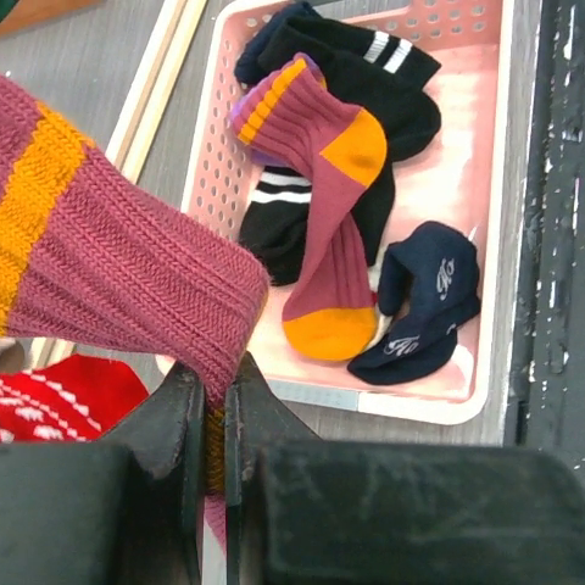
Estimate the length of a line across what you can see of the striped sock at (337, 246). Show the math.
True size ≈ 20.0 cm
Edge pixels: (291, 63), (363, 348)
Size in pixels = √((363 − 291)² + (348 − 63)²) = 294 px
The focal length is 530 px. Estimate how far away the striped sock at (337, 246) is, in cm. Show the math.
Depth = focal length × true size ÷ size in pixels = 530 × 20.0 ÷ 294 = 36.1 cm
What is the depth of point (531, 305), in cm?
34.1
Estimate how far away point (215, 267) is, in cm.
11.1
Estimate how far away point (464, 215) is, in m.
0.367
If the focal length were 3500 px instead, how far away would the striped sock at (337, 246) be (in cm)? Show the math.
Depth = focal length × true size ÷ size in pixels = 3500 × 20.0 ÷ 294 = 238.1 cm
